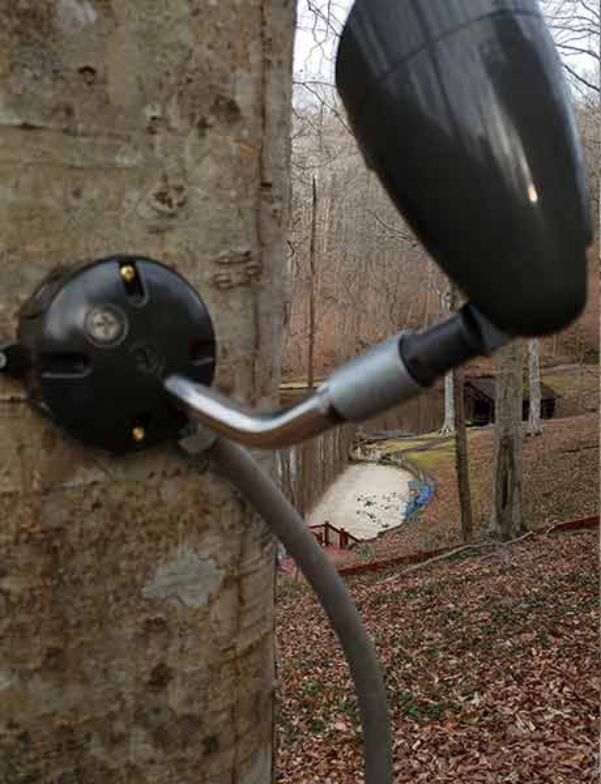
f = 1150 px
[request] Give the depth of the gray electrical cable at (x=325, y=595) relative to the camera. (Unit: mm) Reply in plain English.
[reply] I'd estimate 642 mm.
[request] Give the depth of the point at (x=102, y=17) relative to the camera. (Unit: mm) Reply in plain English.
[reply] Close to 622 mm.
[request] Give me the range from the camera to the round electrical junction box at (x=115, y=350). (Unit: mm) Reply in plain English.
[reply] 623 mm from the camera.
